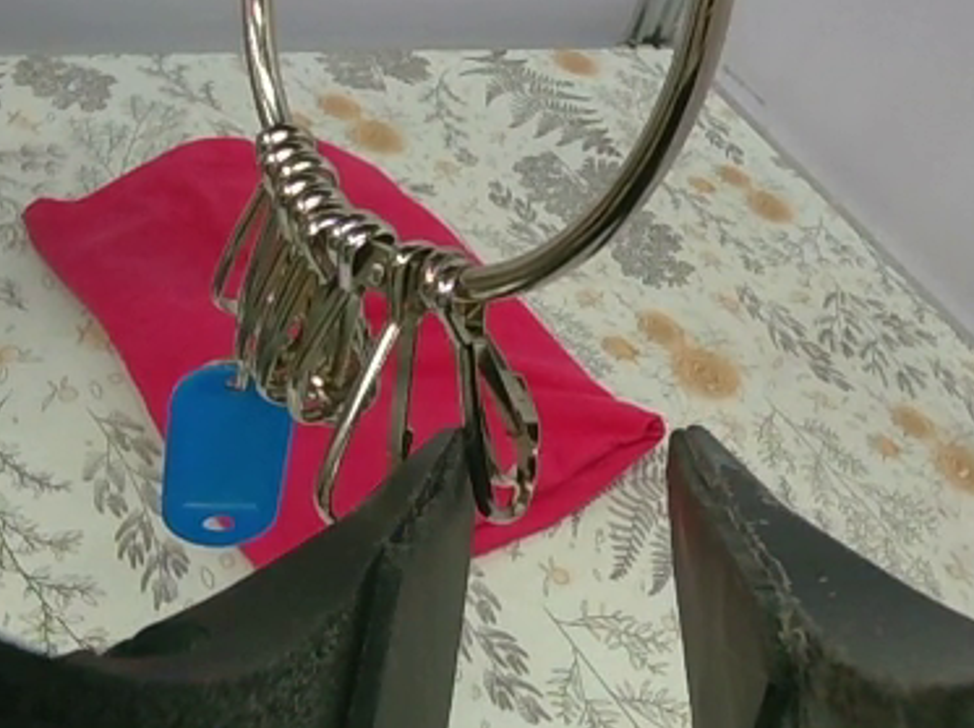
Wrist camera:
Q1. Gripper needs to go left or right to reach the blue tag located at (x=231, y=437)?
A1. left

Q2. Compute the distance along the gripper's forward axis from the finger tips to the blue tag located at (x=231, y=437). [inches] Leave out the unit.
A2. 0.8

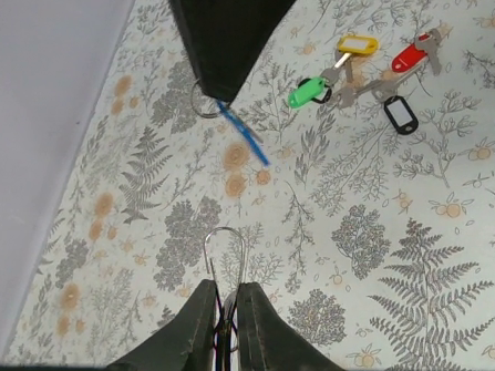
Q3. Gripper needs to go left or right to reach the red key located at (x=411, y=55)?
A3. right

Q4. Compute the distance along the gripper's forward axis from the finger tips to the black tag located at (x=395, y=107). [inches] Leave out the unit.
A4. 11.8

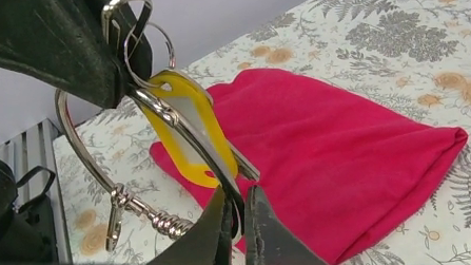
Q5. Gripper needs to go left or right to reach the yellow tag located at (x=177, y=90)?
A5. left

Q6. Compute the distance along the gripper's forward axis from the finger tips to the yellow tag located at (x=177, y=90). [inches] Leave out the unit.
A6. 0.2

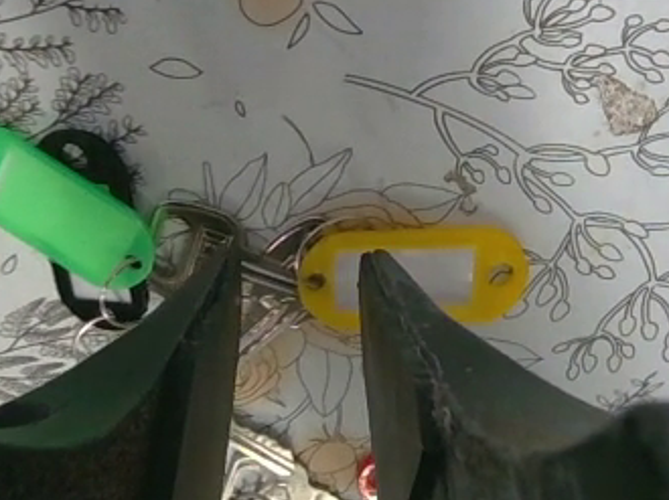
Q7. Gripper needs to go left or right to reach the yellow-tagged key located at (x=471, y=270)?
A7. right

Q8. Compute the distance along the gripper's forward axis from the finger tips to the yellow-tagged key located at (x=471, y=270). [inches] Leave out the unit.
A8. 0.4

